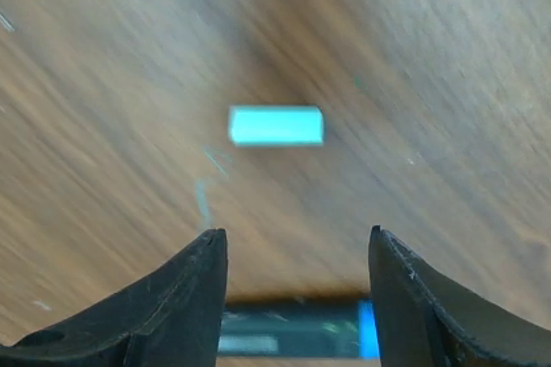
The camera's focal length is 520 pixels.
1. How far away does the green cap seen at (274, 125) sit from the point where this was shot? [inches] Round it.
7 in
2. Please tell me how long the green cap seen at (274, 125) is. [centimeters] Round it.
3 cm
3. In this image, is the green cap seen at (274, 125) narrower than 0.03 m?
yep
